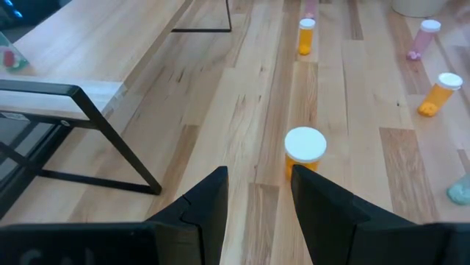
The white cap located at (x=304, y=140): left or right of the hand? Reply in plain English.

Right.

What is the remaining forward travel for the fingers to reach the white cap located at (x=304, y=140)? A rough figure will do. Reply in plain English.

About 6 inches, forward only.

